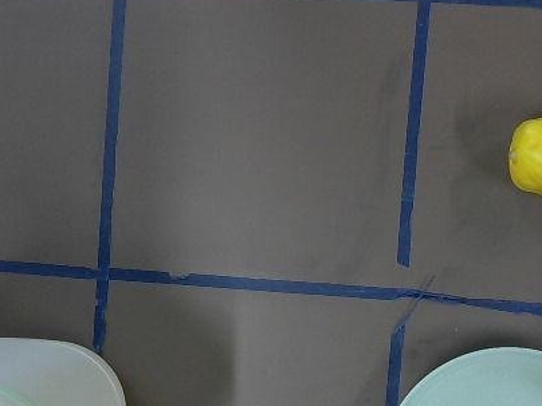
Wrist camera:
The offset in depth of the spot at (242, 46) relative to the spot at (51, 375) is 8 cm.
From the lens, the spot at (487, 370) is about 48 cm away.
The z-distance from the camera to the spot at (459, 197) is 49 cm.
